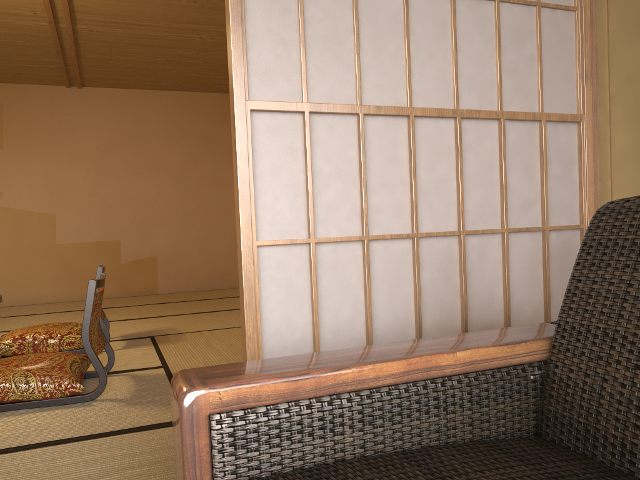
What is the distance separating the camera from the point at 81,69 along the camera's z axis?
19.1 feet

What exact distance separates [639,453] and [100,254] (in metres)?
6.61

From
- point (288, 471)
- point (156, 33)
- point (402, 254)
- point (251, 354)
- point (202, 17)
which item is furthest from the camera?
point (156, 33)

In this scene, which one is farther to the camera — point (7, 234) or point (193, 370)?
point (7, 234)

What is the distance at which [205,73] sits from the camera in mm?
6155

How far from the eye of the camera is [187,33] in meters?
4.90

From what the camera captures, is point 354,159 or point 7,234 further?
point 7,234

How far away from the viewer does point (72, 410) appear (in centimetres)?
237

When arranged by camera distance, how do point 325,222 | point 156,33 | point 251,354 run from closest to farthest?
1. point 251,354
2. point 325,222
3. point 156,33

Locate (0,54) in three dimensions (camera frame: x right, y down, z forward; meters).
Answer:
(-3.01, -1.86, 5.23)

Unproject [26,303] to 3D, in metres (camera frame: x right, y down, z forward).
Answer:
(-3.35, 0.60, 6.32)

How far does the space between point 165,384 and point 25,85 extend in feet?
16.6

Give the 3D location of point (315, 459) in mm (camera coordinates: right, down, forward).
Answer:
(-6, 299, 795)

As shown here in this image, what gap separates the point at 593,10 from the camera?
1.49 meters

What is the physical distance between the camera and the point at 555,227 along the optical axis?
1.48 meters

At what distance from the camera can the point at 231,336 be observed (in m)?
3.87

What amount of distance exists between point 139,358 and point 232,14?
8.53 ft

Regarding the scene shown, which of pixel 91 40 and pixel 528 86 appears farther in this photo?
pixel 91 40

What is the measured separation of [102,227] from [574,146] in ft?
17.2

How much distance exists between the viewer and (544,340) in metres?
0.94

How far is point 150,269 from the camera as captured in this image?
6804 millimetres

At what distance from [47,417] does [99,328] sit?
20.9 inches

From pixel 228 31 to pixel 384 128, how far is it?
165cm
